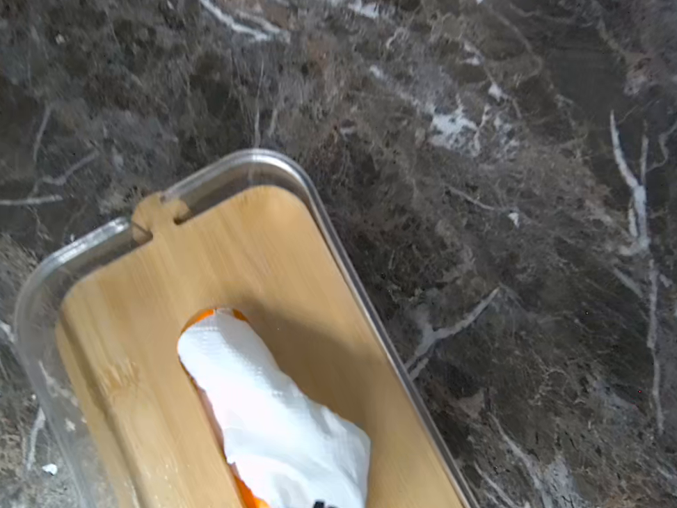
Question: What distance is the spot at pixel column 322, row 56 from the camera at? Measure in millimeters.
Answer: The camera is 297 millimeters from the spot at pixel column 322, row 56.

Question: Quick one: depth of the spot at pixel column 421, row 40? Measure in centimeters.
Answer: The spot at pixel column 421, row 40 sits about 30 centimeters away.

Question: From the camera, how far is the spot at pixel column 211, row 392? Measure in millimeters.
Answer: The depth is 153 millimeters.

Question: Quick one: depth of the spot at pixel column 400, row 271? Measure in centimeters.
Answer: The depth is 27 centimeters.

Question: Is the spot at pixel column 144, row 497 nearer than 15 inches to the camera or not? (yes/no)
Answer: yes

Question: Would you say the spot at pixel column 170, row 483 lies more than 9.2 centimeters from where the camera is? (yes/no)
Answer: yes

